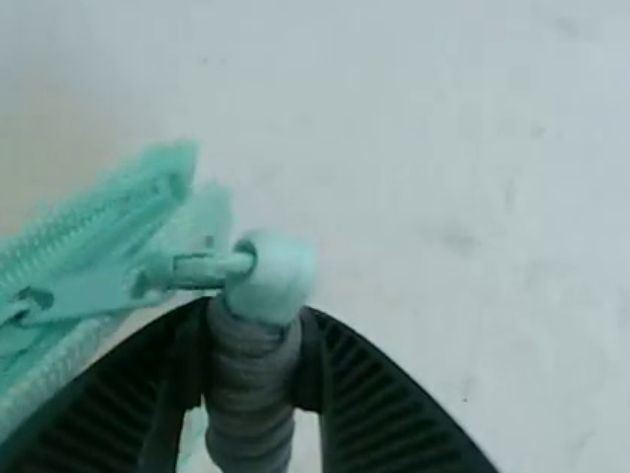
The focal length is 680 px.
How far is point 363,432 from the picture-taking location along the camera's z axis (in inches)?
3.91

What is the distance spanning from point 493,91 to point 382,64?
0.051 m

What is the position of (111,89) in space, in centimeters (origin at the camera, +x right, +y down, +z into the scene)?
(-9.3, -6.7, 30.5)

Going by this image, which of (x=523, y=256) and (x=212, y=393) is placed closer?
(x=212, y=393)

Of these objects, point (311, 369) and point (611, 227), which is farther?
point (611, 227)

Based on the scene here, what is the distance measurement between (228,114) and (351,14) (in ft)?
0.241

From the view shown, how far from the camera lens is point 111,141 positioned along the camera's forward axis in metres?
0.302

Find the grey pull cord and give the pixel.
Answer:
(250, 401)

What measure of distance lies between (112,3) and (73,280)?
0.216m

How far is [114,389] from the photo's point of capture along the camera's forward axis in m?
0.104

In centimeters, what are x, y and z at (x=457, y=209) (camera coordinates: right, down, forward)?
(6.2, -1.2, 30.4)

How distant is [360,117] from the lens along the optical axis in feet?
1.007

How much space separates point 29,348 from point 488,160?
225 millimetres

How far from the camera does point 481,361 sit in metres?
0.295

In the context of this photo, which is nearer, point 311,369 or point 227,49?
point 311,369

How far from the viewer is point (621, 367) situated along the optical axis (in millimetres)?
297

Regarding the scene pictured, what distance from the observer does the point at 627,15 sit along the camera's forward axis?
0.316 meters

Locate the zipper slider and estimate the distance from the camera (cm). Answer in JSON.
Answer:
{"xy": [85, 295], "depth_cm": 13.4}

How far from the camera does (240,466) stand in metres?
0.137
